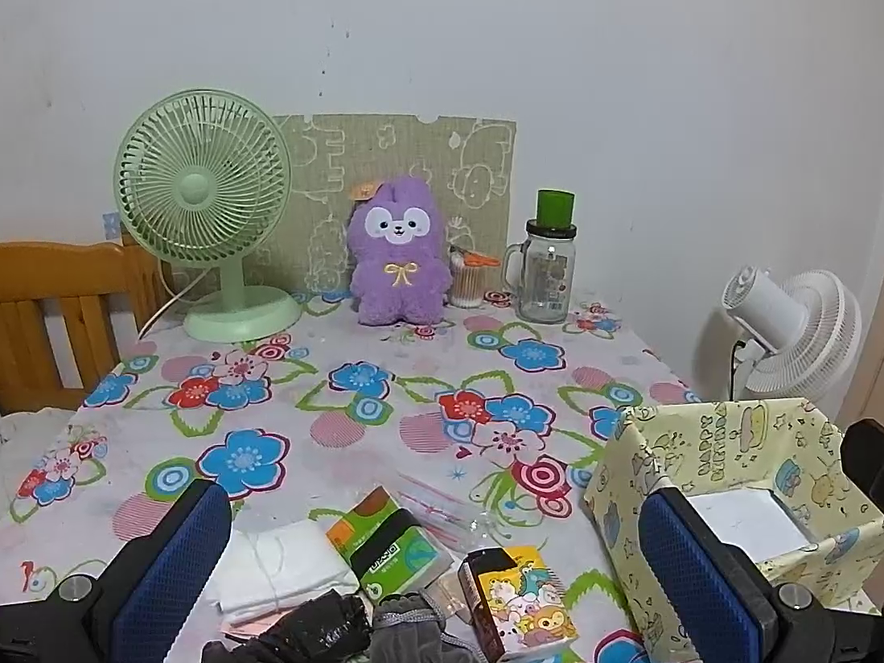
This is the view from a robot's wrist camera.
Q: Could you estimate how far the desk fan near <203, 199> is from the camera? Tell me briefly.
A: It's 19.3 inches away.
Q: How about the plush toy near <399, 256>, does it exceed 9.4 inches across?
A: no
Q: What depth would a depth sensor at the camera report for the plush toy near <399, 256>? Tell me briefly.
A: Looks like 26.0 inches.
